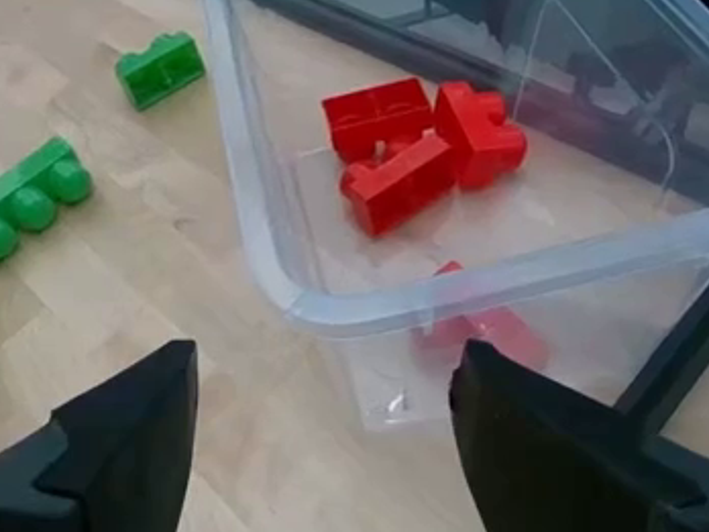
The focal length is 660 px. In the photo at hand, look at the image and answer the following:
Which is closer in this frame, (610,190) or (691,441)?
(691,441)

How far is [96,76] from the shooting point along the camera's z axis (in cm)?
52.6

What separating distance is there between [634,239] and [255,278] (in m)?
0.114

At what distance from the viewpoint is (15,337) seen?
0.378 m

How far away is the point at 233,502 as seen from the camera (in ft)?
1.019

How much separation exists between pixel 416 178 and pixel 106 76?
0.299 m

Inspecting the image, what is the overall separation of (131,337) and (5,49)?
1.199 ft

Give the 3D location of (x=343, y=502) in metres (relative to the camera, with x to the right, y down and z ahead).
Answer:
(-0.006, 0.109, 0.308)

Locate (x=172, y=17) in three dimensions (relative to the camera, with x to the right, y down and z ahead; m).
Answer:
(-0.163, -0.222, 0.565)

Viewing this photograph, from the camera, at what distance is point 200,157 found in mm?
455

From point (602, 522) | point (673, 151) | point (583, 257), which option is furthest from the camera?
point (673, 151)

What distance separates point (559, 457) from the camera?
78 mm

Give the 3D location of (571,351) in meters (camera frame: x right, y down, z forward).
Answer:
(0.099, 0.039, 0.322)

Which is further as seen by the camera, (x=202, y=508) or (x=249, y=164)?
(x=202, y=508)

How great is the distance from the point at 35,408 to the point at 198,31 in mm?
348

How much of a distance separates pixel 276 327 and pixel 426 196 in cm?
12.0

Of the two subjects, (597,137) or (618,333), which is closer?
(618,333)

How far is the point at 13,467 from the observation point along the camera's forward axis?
0.059 m

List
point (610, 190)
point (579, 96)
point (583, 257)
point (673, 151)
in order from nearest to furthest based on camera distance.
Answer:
point (583, 257), point (673, 151), point (579, 96), point (610, 190)

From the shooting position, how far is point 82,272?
0.403 metres

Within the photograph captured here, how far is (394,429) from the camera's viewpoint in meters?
0.326

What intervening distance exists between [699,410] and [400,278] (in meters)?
0.154

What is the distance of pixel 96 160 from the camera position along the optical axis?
18.30 inches
